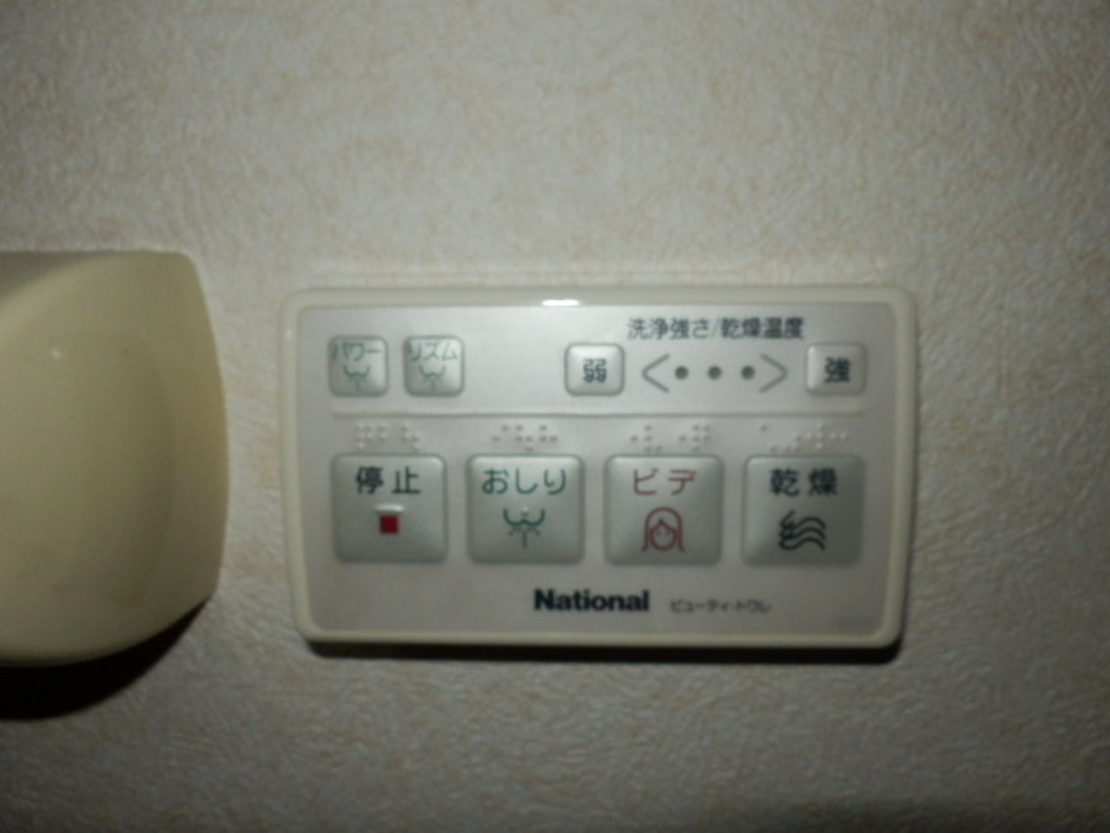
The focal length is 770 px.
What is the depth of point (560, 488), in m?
0.176
